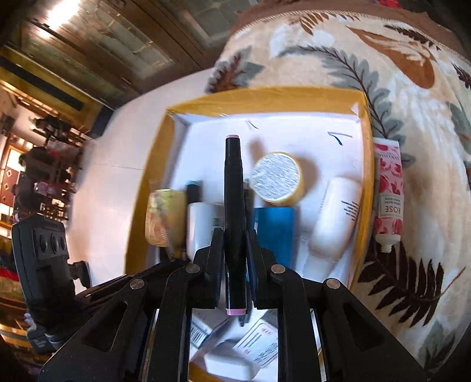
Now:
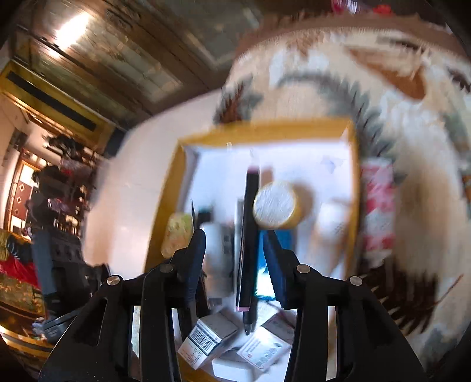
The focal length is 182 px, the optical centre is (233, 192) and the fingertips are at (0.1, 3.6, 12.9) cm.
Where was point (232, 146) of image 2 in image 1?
[228, 116]
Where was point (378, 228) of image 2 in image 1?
[389, 210]
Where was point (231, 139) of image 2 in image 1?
[226, 106]
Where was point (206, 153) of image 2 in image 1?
[197, 123]
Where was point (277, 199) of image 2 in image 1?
[279, 171]
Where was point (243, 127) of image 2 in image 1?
[240, 92]
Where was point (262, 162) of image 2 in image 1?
[260, 132]
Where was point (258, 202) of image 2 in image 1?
[257, 174]
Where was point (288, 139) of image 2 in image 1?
[292, 108]
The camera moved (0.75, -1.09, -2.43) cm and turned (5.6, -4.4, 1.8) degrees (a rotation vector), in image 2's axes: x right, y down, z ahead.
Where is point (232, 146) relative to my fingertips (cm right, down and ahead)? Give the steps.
In image 1: (228, 116)
Lens distortion: too large to triangulate
Estimated depth ≈ 23.2 cm
Right of the camera = (x - centre x) * depth / focal length = (232 - 233) * 23.2 / 182 = -0.1 cm
Down from the camera = (y - centre y) * depth / focal length = (146 - 192) * 23.2 / 182 = -5.9 cm
Offset = (right, down, depth) - fingertips = (-0.1, -5.9, 23.2) - (0.1, 3.6, 12.9) = (-0.2, -9.5, 10.3) cm
Would the fingertips close on that exact spot? no
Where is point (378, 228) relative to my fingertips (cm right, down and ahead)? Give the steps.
In image 1: (389, 210)
Lens distortion: too large to triangulate
Estimated depth ≈ 12.0 cm
Right of the camera ≈ 12.7 cm
Down from the camera ≈ 3.2 cm
Offset = (right, down, depth) - fingertips = (12.7, 3.2, 12.0) - (0.1, 3.6, 12.9) = (12.6, -0.4, -0.9) cm
Would the fingertips close on that exact spot? no
